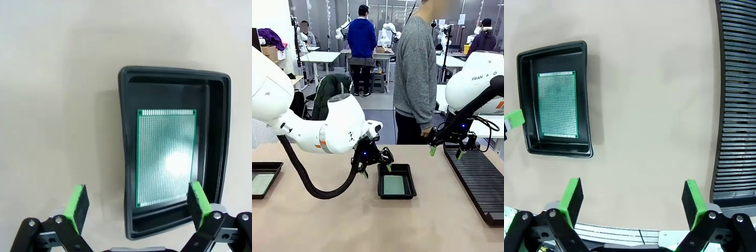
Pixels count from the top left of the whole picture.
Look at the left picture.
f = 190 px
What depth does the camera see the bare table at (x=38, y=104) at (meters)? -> 0.173
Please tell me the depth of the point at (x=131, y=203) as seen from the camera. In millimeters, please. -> 188
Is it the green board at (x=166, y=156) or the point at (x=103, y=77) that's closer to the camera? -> point at (x=103, y=77)
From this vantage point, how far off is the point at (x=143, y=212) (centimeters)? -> 22.7
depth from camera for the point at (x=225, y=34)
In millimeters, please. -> 229
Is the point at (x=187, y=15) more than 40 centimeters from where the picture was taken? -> nope
